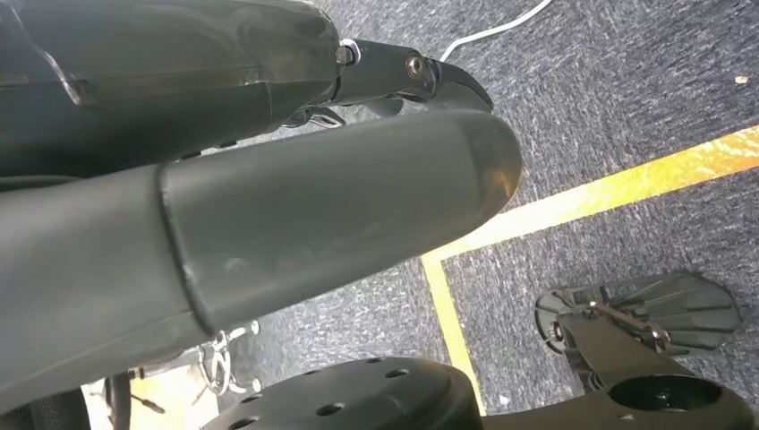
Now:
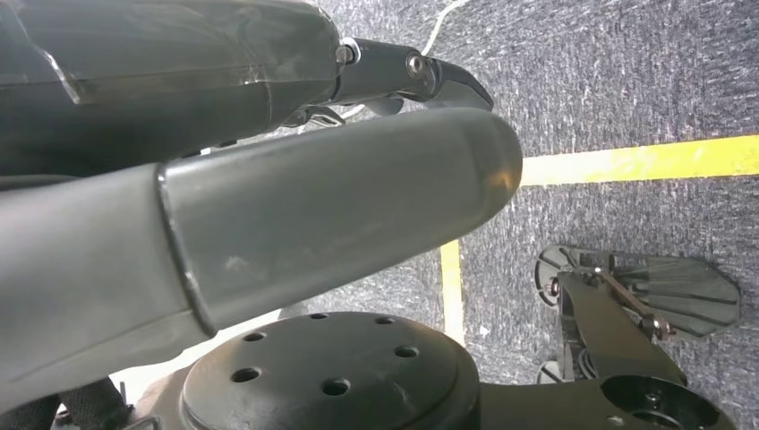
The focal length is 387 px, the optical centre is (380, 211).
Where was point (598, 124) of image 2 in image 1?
[552, 170]
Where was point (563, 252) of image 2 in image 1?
[556, 295]
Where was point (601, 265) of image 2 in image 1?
[595, 299]
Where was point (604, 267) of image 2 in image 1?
[599, 300]
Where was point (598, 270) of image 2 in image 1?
[593, 303]
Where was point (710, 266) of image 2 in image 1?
[694, 276]
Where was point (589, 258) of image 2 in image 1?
[583, 296]
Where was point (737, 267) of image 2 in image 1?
[718, 271]
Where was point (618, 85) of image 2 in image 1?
[558, 134]
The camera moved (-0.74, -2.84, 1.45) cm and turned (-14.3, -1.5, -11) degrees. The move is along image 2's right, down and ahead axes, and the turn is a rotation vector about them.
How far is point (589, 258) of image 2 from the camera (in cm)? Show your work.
Match in image 1: (583, 296)
Lens distortion: small
With the camera's turn undone = (583, 296) rotated by (14.3, 1.5, 11) degrees = (578, 236)
Disparity in y = 236 - 258 = -22 px
Pixels from centre = 236 - 211 = 25 px
Depth = (focal length * move down - pixels from centre * move ahead) / disparity = (387 * (-2.84) - 25 * 1.45) / (-22) = (-1099.08 - 36.25) / (-22) = -1135.33 / (-22) = 51.6 cm
